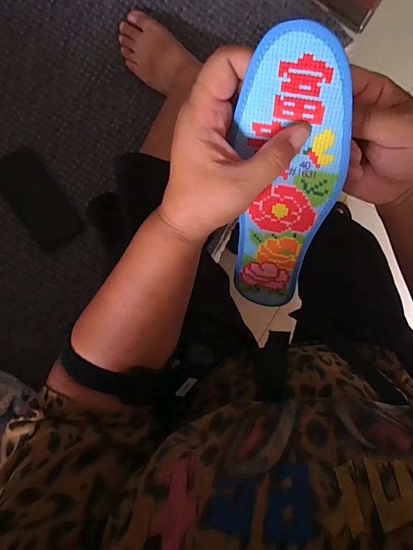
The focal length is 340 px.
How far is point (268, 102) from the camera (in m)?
0.261
